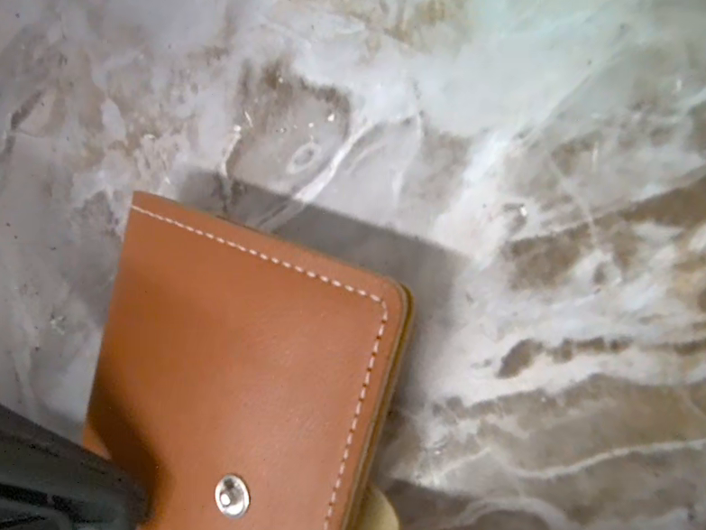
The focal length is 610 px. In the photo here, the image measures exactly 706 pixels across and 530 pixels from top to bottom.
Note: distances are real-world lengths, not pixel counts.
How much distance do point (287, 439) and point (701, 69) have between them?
0.10 meters

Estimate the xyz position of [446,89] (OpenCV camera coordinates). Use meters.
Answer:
(0.020, -0.033, 0.132)

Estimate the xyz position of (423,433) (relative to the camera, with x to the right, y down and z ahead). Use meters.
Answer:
(0.015, 0.034, 0.125)

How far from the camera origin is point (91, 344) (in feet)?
0.57

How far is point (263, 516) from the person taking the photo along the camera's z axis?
0.402 feet

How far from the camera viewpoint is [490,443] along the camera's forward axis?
118 millimetres

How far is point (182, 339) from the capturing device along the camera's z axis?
0.451 ft

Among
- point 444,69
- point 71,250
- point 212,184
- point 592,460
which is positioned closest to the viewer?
point 592,460

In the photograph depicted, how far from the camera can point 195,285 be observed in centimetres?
13.7

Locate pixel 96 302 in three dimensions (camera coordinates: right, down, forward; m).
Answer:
(-0.072, 0.011, 0.174)

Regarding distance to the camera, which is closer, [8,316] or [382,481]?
[382,481]

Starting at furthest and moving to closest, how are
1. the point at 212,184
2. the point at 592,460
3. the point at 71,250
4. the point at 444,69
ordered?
the point at 71,250
the point at 212,184
the point at 444,69
the point at 592,460

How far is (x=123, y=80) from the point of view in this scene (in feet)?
0.58

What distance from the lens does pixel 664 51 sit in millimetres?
113

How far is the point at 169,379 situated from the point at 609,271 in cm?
9.6

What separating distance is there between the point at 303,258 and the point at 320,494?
1.73 inches

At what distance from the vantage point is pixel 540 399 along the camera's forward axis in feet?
0.38

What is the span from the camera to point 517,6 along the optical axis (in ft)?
0.42

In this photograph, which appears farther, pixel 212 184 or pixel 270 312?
pixel 212 184

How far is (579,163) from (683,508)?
2.43 inches

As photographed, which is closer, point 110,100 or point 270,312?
point 270,312

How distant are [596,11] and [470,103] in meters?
0.03

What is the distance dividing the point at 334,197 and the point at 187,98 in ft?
0.17
